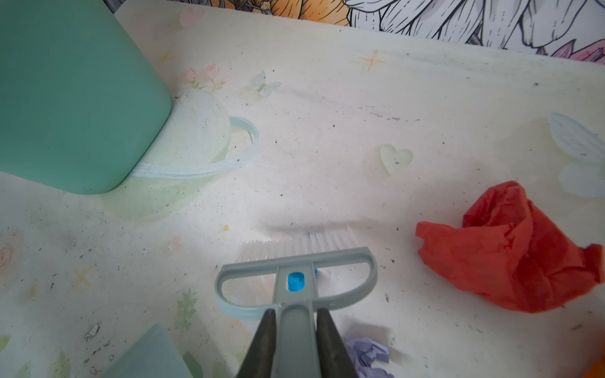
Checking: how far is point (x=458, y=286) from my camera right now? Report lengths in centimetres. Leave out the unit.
16.6
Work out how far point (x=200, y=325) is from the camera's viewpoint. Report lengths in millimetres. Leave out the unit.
205
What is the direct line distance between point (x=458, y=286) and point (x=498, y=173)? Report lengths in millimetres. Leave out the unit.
117
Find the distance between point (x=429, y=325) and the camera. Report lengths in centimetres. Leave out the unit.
17.4
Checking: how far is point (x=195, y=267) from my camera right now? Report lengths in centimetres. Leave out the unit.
22.4
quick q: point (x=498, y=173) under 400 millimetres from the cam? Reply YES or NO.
YES
